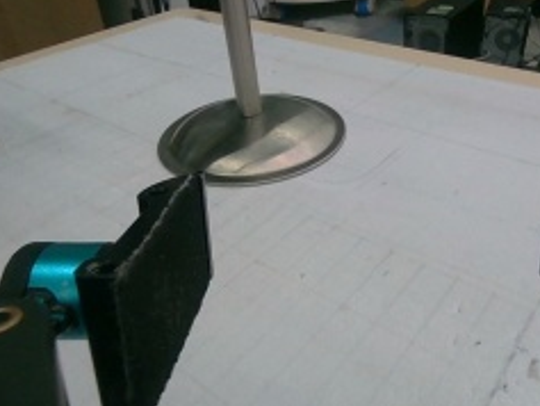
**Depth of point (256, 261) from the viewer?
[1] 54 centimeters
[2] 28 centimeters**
2

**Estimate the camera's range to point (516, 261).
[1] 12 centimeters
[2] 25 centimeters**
2

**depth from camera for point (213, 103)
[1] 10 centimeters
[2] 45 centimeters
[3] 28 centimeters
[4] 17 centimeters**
2

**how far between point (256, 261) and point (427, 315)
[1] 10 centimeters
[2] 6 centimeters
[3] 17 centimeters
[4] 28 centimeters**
1

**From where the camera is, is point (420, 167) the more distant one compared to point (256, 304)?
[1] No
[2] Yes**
2

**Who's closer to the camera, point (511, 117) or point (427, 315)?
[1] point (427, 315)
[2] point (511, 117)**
1

